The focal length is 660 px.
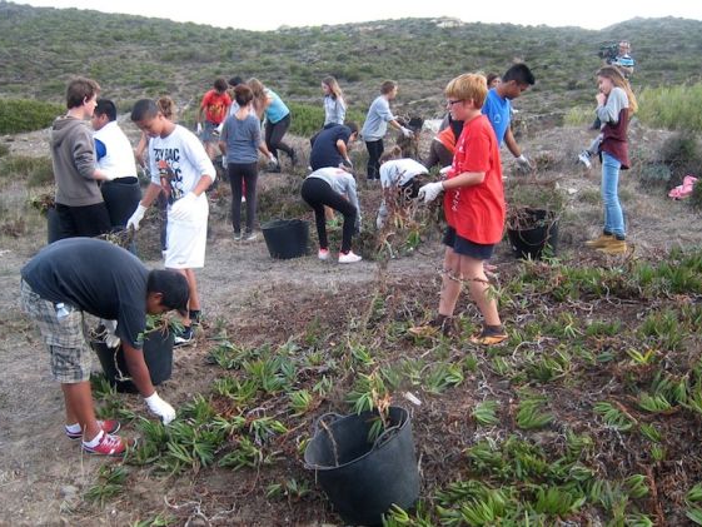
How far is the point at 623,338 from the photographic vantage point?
4.07m

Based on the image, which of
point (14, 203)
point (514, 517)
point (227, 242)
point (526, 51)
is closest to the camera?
point (514, 517)

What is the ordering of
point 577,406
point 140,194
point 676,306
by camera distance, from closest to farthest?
1. point 577,406
2. point 676,306
3. point 140,194

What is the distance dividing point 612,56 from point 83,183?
7543 mm

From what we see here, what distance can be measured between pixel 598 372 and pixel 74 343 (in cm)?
286

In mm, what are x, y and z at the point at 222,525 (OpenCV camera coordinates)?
(-603, 1223, 3089)

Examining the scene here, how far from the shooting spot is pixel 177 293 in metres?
3.19

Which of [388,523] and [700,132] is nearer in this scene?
[388,523]

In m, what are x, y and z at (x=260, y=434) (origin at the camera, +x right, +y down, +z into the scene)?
(-0.48, 0.91, 3.53)

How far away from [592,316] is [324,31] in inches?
1552

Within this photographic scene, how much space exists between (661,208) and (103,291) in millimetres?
6682

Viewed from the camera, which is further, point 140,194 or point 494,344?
point 140,194

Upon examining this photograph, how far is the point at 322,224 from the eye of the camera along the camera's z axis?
262 inches

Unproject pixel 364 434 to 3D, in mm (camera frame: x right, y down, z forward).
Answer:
(66, 834, 3236)

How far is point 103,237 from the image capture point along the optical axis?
5045mm

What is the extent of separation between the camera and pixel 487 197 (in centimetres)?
396

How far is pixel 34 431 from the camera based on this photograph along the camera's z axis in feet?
12.8

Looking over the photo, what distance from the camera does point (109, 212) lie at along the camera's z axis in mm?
5390

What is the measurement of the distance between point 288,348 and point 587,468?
2.04 m

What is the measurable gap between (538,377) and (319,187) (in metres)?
2.94

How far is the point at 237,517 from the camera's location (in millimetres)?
3128

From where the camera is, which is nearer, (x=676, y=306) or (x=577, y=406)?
(x=577, y=406)

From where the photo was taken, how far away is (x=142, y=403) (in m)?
4.04
